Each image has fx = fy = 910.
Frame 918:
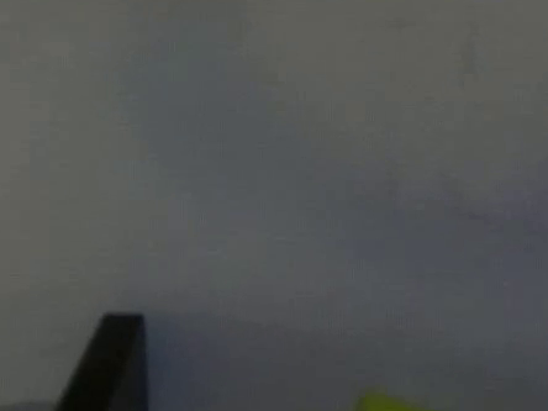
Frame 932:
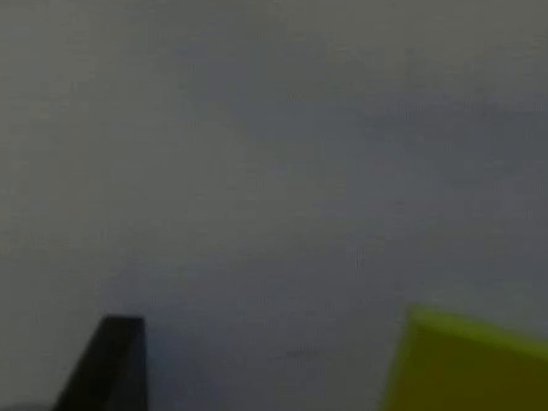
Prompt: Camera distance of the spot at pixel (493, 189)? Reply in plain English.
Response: Maybe 14.9 cm.

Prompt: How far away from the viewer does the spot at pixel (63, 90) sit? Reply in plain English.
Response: Close to 15.3 cm.

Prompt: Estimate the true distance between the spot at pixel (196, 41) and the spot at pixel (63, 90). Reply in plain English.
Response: It's about 2.4 cm.

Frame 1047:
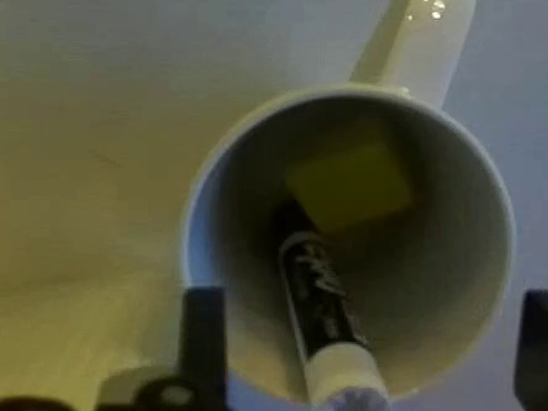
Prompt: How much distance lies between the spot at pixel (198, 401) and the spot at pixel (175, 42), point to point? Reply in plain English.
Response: I get 21.5 cm.

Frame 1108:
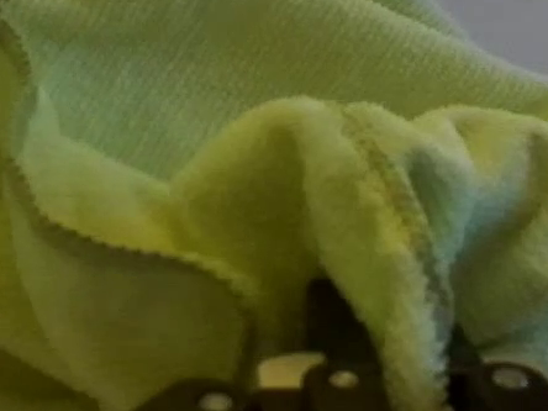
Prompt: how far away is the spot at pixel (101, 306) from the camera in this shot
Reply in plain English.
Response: Its depth is about 16.8 cm.

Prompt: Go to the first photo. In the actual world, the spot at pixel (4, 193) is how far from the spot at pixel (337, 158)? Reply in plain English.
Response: Around 5.8 cm, point to point.

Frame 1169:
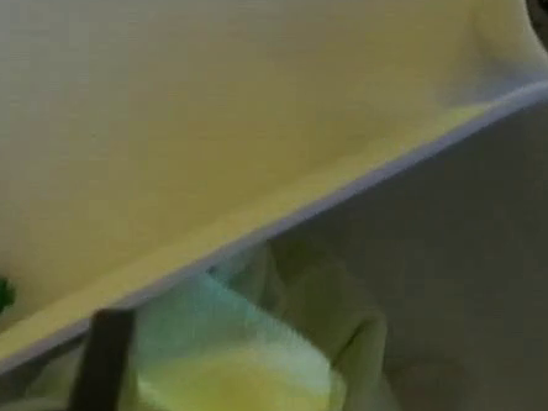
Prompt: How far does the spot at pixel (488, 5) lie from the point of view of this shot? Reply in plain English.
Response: The camera is 43.1 cm from the spot at pixel (488, 5).

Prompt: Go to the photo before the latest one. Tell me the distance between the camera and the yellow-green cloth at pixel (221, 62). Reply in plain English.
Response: It's roughly 20.9 cm from the lens.

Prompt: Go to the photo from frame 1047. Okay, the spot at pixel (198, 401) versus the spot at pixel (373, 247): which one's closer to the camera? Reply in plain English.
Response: The closer one is the spot at pixel (198, 401).

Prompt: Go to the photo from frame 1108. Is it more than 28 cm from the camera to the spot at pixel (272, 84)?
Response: no

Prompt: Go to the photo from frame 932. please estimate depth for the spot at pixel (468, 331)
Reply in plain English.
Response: Around 14.6 cm.

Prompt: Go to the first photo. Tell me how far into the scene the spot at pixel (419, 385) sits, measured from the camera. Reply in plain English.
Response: About 15.3 cm.

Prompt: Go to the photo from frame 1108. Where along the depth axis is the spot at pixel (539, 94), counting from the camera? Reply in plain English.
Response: About 21.6 cm from the camera.

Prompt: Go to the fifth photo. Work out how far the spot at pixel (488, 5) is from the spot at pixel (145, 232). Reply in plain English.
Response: They're about 19.8 cm apart.

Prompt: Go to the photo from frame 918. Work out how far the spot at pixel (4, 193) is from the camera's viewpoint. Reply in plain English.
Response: It's 15.5 cm away.

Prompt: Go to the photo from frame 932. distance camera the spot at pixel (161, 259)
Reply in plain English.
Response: About 15.4 cm.

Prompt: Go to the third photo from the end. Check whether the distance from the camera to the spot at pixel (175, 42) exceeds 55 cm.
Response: no

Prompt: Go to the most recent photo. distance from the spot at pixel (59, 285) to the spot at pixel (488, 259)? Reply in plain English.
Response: About 21.6 cm, straight-line.

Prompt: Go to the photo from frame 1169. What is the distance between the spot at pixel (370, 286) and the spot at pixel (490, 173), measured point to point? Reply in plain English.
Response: About 8.1 cm apart.

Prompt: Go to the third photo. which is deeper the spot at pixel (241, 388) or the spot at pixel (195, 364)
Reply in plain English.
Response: The spot at pixel (241, 388), it's more distant.

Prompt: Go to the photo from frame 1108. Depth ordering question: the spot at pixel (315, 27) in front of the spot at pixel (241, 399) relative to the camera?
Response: no

